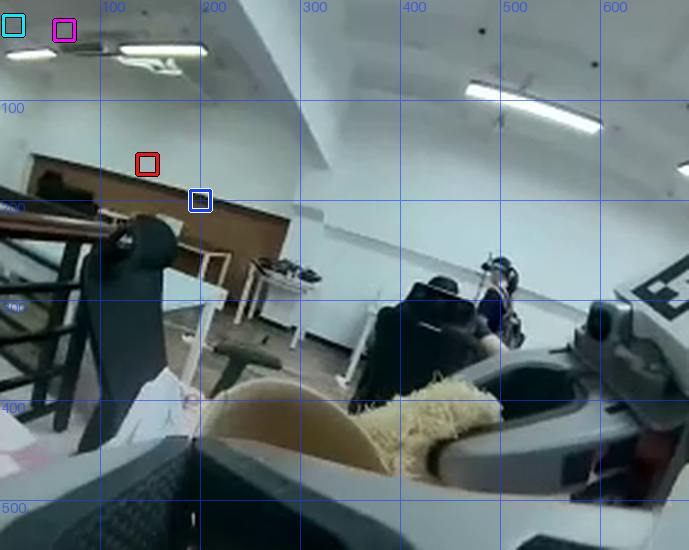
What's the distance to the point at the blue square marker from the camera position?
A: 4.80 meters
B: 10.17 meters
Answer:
A
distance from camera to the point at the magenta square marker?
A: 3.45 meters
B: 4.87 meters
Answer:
A
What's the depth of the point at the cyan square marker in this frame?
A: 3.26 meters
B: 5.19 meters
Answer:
A
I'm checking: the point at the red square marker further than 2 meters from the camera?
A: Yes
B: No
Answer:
A
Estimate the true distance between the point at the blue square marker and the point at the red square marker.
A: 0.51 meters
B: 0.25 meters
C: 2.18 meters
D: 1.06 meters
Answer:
D
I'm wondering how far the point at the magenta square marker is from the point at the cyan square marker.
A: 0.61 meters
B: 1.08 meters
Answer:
B
